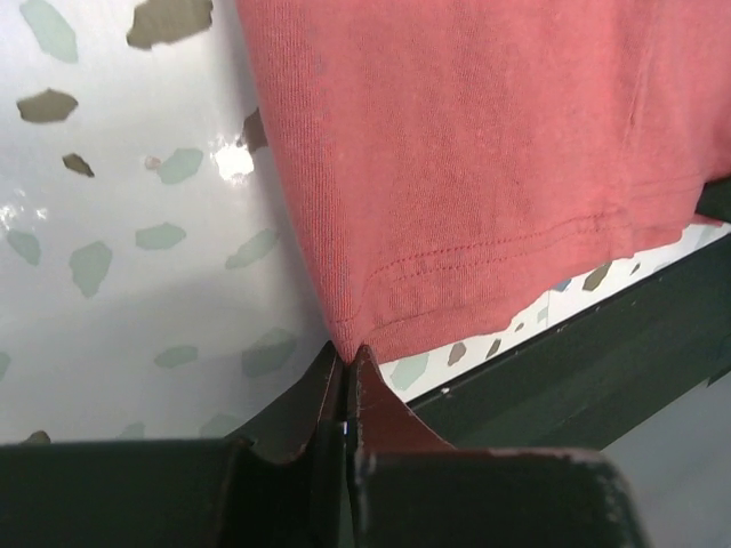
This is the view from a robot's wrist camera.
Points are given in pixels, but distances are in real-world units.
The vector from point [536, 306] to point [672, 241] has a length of 8.0 cm.
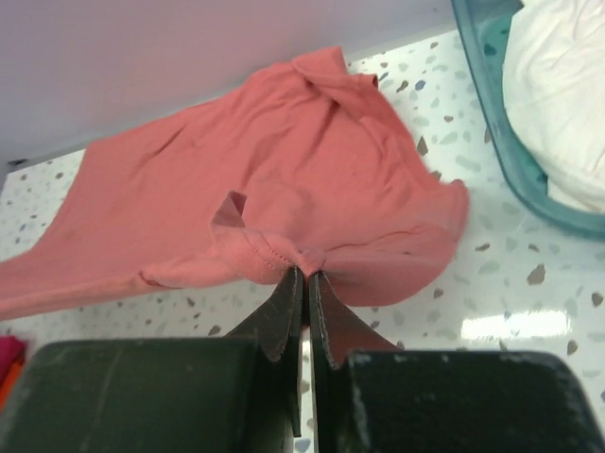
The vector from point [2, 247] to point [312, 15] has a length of 70.1 cm.
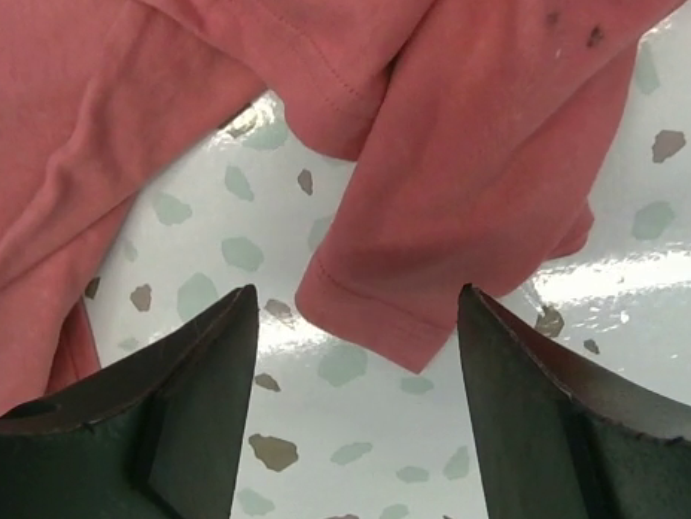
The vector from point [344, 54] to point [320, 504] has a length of 16.6 cm.
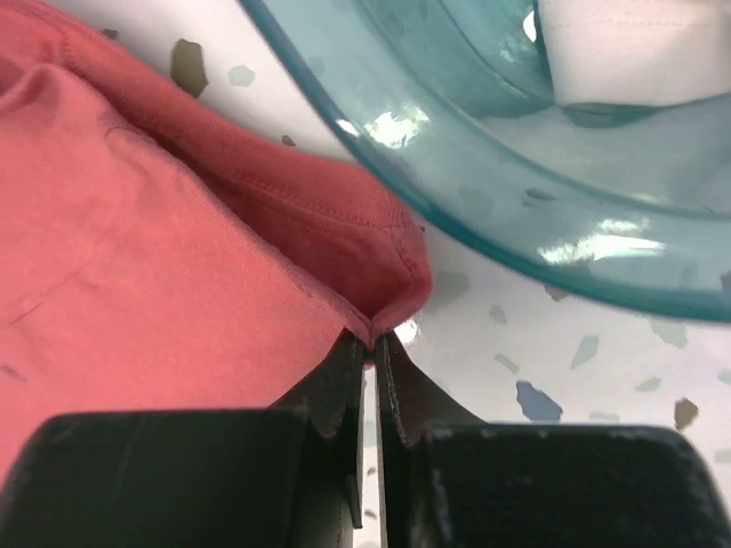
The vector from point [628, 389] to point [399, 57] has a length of 14.7 cm.
